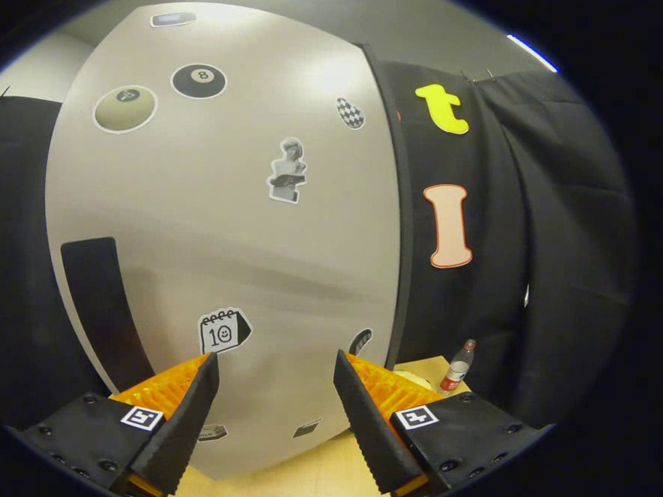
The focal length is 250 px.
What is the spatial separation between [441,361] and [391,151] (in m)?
0.881

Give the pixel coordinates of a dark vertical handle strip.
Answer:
(99, 311)

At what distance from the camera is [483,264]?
796mm

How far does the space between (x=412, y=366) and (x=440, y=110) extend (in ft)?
3.674

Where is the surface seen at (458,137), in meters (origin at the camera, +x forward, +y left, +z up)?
(0.757, -0.507, 0.477)

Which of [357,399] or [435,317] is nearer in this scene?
[357,399]

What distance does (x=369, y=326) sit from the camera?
31.2cm

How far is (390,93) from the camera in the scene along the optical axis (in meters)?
0.297

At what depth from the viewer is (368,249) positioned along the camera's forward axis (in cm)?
28.3

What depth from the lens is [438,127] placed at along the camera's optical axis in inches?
29.75

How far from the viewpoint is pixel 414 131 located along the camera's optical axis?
0.758 meters

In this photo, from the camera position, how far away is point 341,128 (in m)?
0.237

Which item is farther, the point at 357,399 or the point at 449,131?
the point at 449,131

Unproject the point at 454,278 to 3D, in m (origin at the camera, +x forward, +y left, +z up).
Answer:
(0.806, -0.450, -0.113)

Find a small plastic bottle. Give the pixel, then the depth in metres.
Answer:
[456, 366], 0.567 metres

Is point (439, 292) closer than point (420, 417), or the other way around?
point (420, 417)

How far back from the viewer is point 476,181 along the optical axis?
0.770 meters

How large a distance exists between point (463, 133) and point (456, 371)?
0.928m

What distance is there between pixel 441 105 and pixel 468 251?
25.58 inches

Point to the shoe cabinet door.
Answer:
[215, 228]
